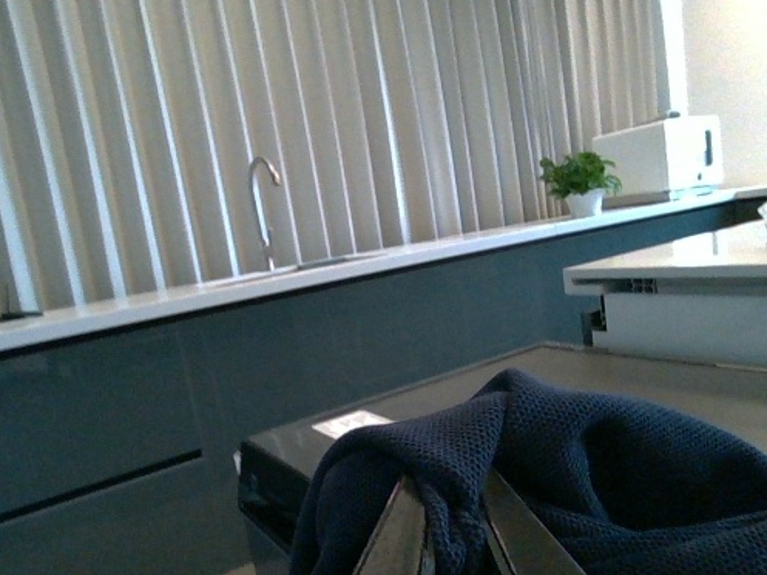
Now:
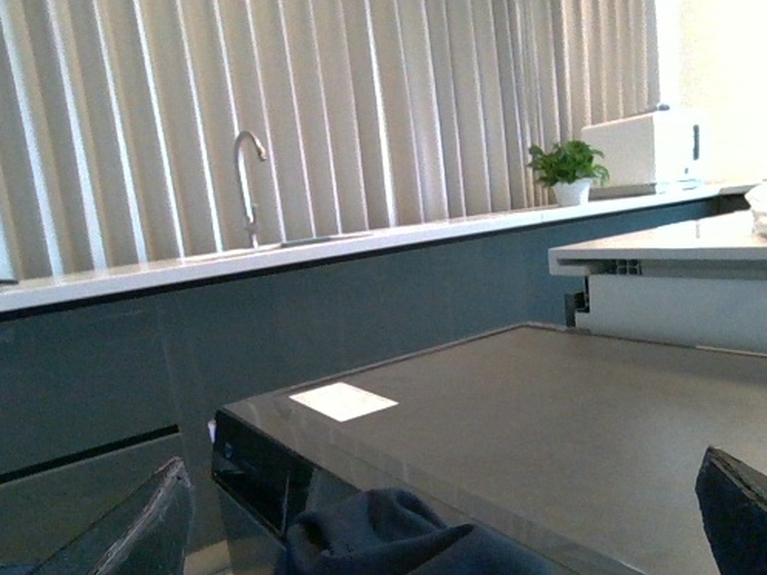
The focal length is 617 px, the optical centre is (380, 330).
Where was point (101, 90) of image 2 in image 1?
[117, 123]
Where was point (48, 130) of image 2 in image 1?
[68, 164]
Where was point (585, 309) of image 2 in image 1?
[602, 327]
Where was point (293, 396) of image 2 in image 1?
[316, 426]
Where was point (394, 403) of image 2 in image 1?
hidden
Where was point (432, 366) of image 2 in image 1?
[452, 391]
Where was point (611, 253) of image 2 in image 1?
[626, 272]
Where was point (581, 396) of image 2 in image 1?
hidden
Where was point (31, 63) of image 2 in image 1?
[50, 101]
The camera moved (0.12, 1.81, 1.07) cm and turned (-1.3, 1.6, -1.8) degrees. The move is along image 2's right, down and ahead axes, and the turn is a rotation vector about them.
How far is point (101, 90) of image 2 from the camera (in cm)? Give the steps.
Match in image 1: (117, 123)
Lens distortion: small
Without the rotation = (117, 123) rotated by (1.3, -1.6, 1.8) degrees = (101, 96)
Disparity in y = 96 − 90 = 6 px, too small to triangulate
Depth by eye ≈ 190.8 cm
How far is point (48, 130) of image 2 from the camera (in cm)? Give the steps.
Match in image 1: (68, 164)
Lens distortion: small
Without the rotation = (68, 164) rotated by (1.3, -1.6, 1.8) degrees = (50, 136)
Disparity in y = 136 − 130 = 6 px, too small to triangulate
Depth by eye ≈ 185.0 cm
